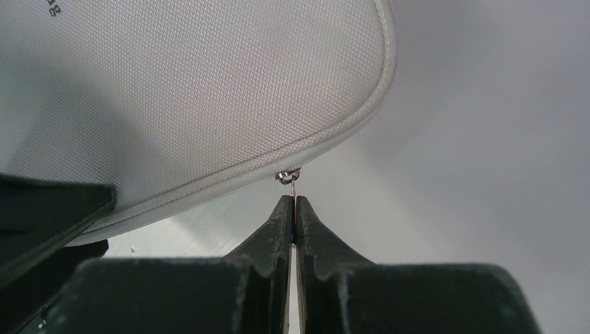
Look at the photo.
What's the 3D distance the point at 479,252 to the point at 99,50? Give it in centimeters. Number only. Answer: 26.7
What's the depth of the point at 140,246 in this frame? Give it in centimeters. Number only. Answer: 25.0
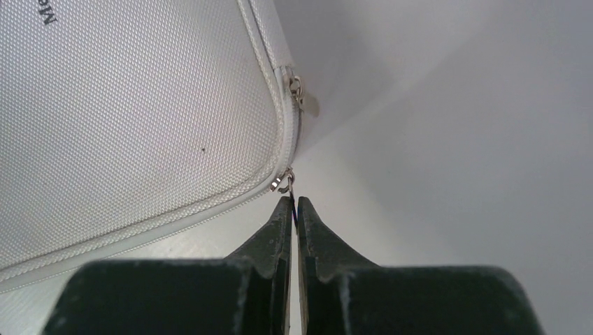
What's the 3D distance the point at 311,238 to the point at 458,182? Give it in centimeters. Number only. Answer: 17.6
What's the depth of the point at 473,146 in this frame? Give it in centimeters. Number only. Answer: 22.3
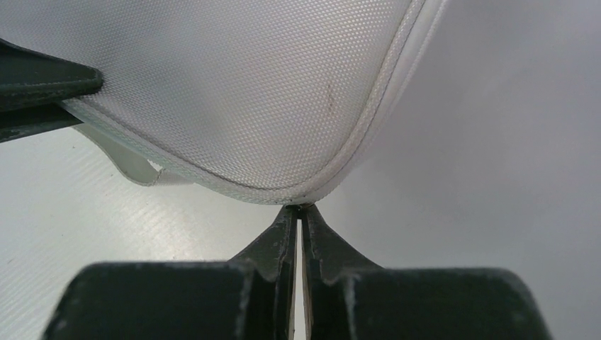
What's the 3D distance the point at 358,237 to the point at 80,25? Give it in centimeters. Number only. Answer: 18.6
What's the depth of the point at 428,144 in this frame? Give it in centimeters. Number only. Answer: 20.3
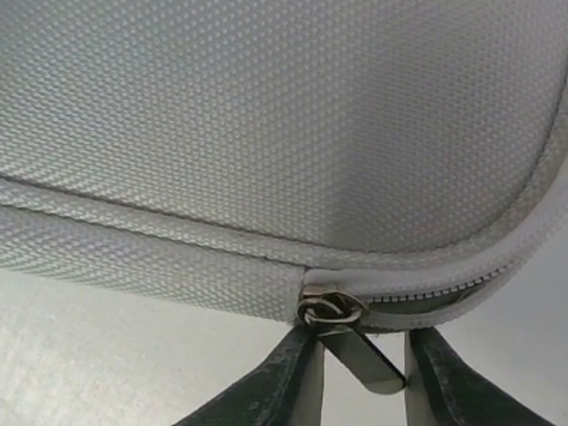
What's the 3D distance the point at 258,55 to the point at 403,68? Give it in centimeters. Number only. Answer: 2.8
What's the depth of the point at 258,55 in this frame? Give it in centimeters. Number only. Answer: 12.1
